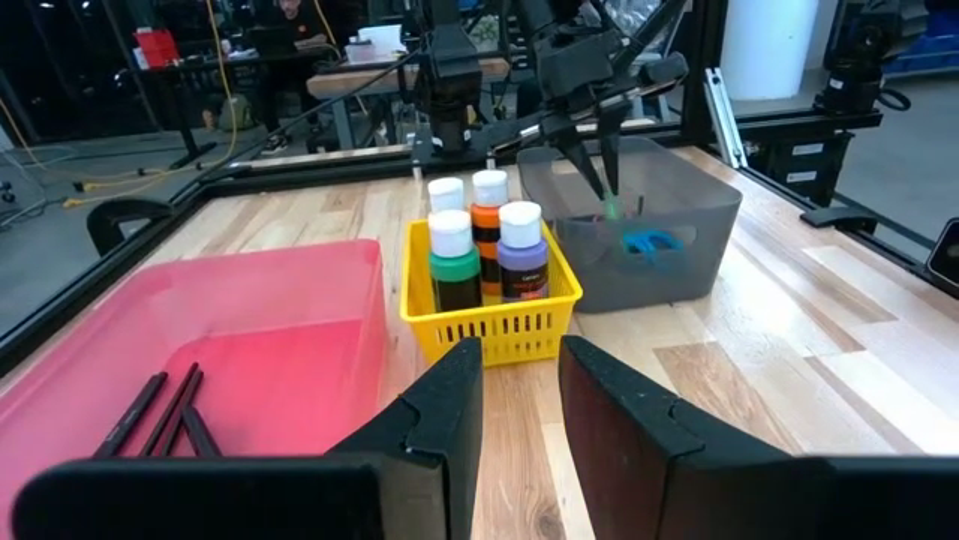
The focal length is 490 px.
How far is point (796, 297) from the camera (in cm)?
37.3
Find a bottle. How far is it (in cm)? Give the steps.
Location: (520, 248)
Edge pixels: (498, 251), (547, 251)
Size in the image = 547 − 498 = 49 px
Real size ≈ 3.2 cm
Depth = focal length × real size / size in the image = 490 × 3.2 / 49 = 32.0 cm
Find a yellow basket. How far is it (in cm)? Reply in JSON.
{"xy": [520, 329], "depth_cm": 31.3}
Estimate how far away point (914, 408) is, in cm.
27.2
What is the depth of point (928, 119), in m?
3.458
